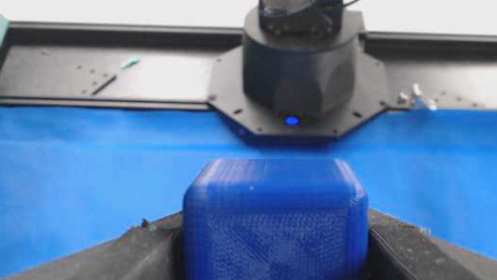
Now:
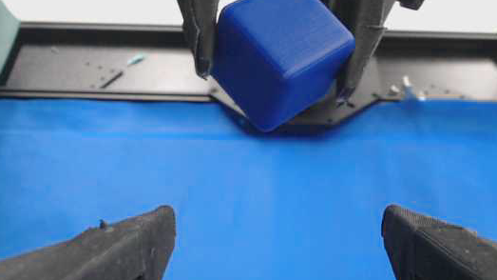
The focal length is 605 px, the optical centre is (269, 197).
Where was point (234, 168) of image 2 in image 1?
hidden
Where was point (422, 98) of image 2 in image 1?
[433, 107]
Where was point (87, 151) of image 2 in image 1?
[78, 164]
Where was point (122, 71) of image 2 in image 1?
[115, 76]
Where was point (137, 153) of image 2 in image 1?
[130, 166]
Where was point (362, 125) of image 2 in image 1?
[369, 136]
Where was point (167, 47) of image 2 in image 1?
[163, 49]
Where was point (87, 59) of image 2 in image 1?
[79, 62]
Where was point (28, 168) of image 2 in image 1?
[15, 182]
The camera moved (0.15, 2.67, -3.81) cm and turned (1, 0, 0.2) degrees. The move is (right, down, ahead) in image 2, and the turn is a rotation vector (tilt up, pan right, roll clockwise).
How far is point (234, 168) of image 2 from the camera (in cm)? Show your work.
In image 1: hidden, so can't triangulate
Depth: about 63.3 cm
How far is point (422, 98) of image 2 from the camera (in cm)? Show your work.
In image 1: (433, 107)
Lens distortion: small
Corrected for the turn = (433, 107) rotated by (-1, 0, -0.2) degrees = (432, 117)
Shift in y = 117 - 98 = 19 px
Pixels from centre = 117 - 197 = -80 px
Depth = (focal length * move down - pixels from centre * move ahead) / shift = (605 * 2.67 - (-80) * (-3.81)) / 19 = (1615.35 - 304.8) / 19 = 1310.55 / 19 = 69.0 cm
